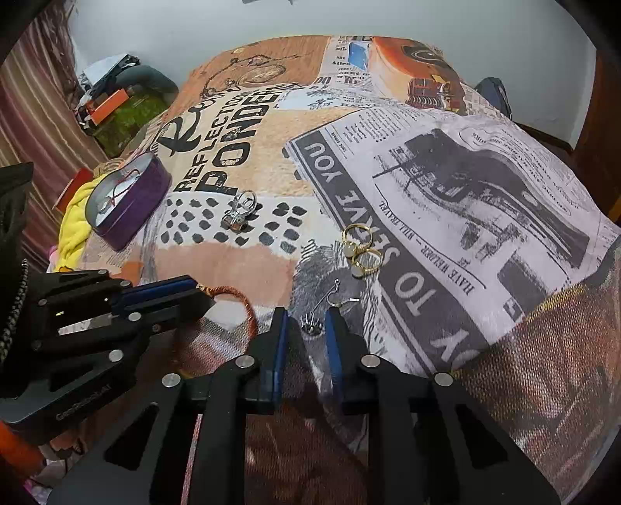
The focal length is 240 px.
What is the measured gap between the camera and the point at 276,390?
0.067 metres

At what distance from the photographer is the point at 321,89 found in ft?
0.856

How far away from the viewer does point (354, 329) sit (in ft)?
0.375

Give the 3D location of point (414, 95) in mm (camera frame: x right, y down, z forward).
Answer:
(194, -280, 312)

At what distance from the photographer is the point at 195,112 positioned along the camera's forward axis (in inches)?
10.40

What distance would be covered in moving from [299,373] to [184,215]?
0.150 m

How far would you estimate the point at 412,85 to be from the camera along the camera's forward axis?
0.340 m

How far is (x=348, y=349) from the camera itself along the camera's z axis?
0.085m

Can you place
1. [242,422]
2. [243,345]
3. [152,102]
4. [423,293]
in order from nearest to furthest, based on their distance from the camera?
[242,422] → [423,293] → [243,345] → [152,102]

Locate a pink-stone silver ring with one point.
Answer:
(239, 212)

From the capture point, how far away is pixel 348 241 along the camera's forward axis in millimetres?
148

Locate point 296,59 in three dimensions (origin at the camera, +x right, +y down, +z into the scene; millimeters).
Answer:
(-16, -509, 462)

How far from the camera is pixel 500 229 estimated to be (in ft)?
0.291

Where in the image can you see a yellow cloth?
[76,225]

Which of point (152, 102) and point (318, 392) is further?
point (152, 102)

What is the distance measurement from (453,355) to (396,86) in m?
0.465

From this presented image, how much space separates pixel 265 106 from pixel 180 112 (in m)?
0.382

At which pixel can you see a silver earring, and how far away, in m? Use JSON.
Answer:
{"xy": [313, 324], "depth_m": 0.124}

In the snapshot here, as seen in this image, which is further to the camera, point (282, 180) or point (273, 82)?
point (273, 82)
